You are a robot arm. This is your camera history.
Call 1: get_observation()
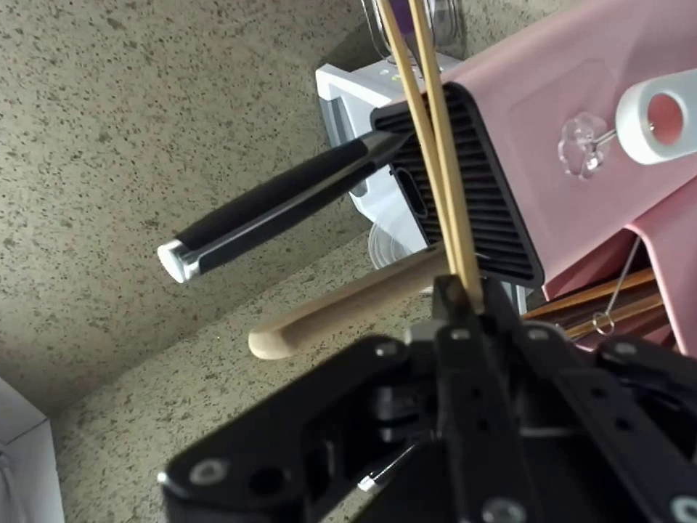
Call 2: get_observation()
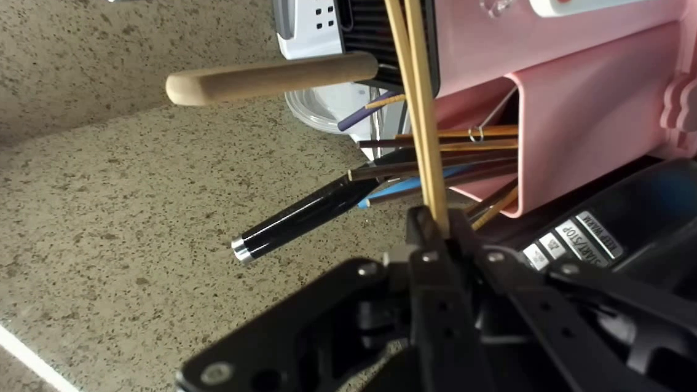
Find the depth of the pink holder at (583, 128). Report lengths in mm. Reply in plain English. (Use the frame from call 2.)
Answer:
295 mm or so.
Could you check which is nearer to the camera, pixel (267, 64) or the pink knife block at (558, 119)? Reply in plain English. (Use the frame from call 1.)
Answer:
It's the pink knife block at (558, 119).
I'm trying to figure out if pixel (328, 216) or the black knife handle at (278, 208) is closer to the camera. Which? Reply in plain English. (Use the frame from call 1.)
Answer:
The black knife handle at (278, 208) is closer to the camera.
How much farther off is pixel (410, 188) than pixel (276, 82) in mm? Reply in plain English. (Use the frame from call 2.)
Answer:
I'd say 242 mm.
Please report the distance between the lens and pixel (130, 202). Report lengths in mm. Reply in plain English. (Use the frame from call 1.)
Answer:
Looks like 584 mm.
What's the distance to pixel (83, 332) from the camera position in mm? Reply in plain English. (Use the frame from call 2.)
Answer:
445 mm or so.
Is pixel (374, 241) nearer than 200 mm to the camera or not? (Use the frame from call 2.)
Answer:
no
